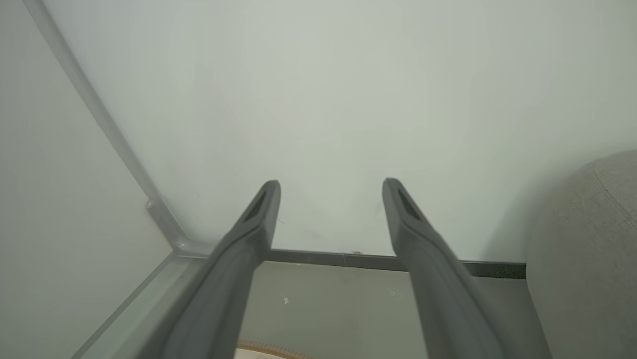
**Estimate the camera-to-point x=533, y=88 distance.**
~33.7 cm

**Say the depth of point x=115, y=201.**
~62.4 cm

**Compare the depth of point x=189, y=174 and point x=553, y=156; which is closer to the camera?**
point x=553, y=156

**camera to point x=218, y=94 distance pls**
~49.5 cm

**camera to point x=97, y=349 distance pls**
~56.5 cm

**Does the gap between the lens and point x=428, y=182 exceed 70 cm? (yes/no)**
no

